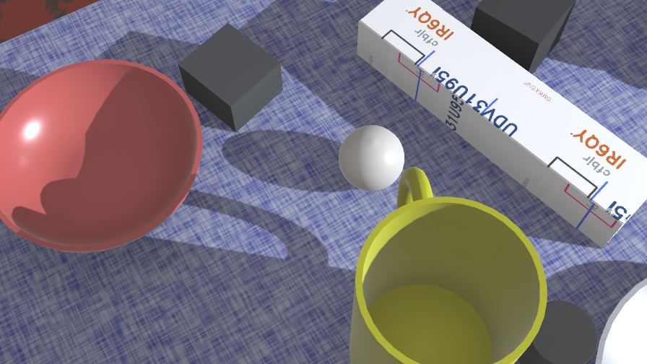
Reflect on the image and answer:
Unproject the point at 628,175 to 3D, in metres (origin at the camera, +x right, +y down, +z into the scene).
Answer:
(0.174, -0.004, 0.444)

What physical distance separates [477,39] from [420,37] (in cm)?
3.6

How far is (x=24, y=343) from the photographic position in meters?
0.440

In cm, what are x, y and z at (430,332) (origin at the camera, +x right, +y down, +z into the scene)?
(6.0, 8.5, 43.7)

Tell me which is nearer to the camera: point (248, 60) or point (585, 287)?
point (585, 287)

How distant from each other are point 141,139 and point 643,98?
0.328m

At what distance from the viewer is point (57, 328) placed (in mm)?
444

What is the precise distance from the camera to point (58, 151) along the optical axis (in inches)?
19.29

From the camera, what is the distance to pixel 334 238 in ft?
1.534

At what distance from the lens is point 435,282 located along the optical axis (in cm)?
44.4

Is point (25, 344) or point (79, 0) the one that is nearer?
point (25, 344)

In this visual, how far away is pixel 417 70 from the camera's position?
0.483 meters

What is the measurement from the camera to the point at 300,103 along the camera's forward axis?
51.1 centimetres

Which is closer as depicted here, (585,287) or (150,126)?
(585,287)

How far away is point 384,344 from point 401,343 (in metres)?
0.116

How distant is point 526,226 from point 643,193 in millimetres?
69

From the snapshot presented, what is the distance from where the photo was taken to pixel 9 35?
1.398 meters

